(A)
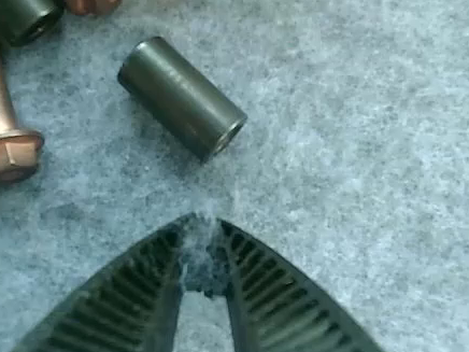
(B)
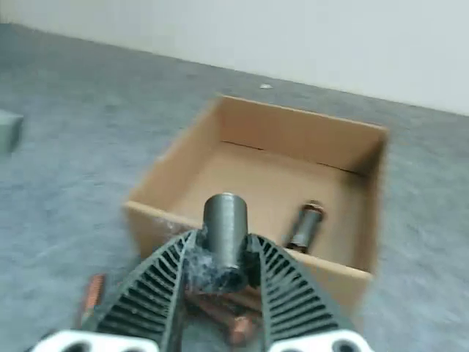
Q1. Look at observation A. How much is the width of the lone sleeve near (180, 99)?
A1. 0.017 m

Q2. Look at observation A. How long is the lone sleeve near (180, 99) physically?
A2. 0.035 m

